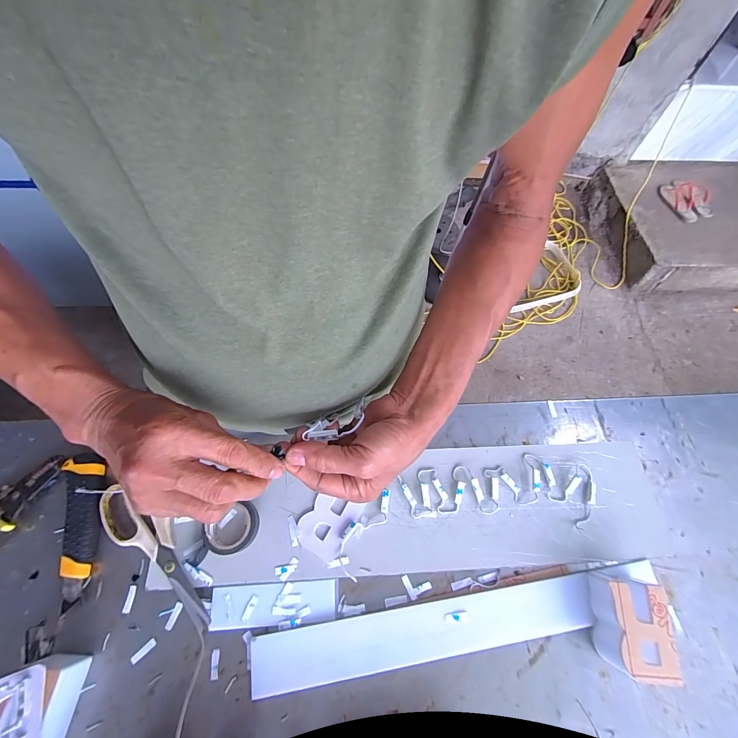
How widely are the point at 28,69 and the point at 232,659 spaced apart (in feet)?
1.55

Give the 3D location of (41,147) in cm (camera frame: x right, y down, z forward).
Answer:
(-15.9, -10.8, 16.4)

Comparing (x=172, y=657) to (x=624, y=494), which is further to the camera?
(x=624, y=494)

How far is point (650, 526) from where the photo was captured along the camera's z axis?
16.41 inches

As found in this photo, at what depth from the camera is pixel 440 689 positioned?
0.34 meters

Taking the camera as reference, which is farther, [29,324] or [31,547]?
[31,547]

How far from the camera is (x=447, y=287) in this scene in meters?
0.33

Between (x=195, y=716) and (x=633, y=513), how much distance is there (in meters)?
0.53

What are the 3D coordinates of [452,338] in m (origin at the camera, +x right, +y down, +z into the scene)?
(0.076, -0.027, 0.307)

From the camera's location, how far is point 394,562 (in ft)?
1.28

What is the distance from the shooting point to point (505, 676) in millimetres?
352

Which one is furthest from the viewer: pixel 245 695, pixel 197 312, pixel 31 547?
pixel 31 547

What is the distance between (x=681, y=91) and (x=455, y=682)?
2.18m

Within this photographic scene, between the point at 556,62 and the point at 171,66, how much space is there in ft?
0.53

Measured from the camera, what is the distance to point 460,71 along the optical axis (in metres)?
0.16

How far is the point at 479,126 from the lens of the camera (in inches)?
6.98

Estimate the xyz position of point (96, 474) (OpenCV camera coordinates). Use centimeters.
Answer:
(-33.1, 12.8, 40.9)

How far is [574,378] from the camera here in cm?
135.4

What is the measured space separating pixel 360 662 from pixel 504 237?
1.462 feet

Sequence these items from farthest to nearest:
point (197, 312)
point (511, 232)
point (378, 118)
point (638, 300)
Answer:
1. point (638, 300)
2. point (511, 232)
3. point (197, 312)
4. point (378, 118)

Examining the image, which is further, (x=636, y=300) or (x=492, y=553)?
(x=636, y=300)

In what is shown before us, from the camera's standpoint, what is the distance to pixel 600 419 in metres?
0.48

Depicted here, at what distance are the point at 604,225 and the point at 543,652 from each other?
6.180 ft
